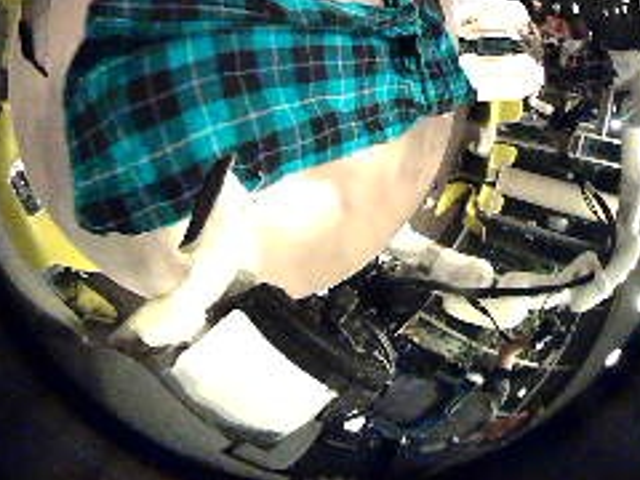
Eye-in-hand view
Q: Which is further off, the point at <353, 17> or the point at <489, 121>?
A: the point at <489, 121>
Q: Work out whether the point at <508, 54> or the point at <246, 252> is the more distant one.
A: the point at <508, 54>
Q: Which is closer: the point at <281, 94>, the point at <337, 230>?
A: the point at <281, 94>
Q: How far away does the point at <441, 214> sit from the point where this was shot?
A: around 2951 mm
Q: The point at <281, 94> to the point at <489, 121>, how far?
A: around 3170 mm
